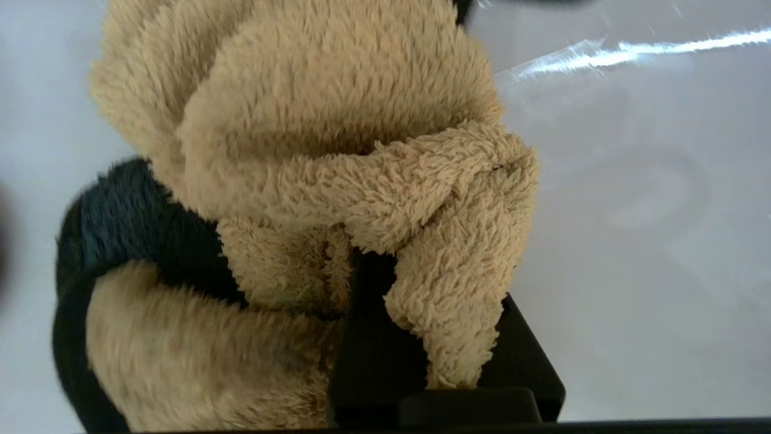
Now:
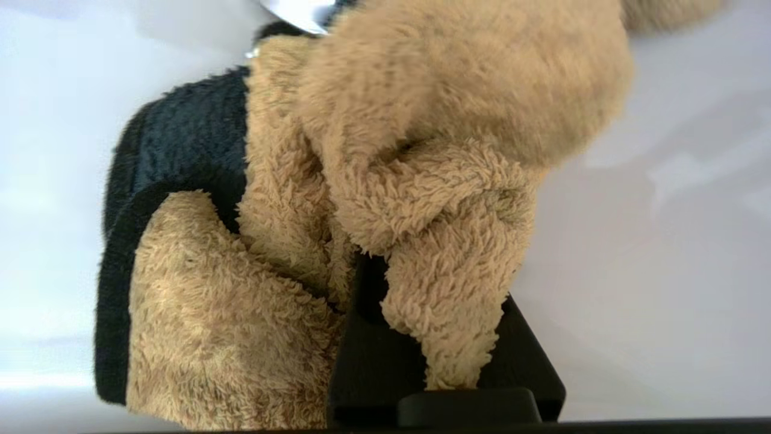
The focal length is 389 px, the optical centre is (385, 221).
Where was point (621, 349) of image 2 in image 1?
out of view
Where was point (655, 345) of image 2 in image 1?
out of view
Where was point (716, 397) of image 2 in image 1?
out of view
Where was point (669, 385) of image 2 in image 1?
out of view
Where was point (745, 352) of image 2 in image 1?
out of view
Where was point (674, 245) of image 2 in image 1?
out of view
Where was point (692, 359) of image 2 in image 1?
out of view
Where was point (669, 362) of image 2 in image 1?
out of view
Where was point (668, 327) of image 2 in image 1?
out of view
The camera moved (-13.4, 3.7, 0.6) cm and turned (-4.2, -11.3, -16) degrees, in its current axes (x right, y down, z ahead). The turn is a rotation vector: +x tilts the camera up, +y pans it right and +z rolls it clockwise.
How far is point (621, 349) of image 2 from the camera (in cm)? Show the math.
Same point in image 1: out of view, so can't triangulate
Depth by eye ≈ 12.5 cm
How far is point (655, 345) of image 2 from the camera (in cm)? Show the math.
Same point in image 1: out of view, so can't triangulate
Depth by eye ≈ 12.5 cm
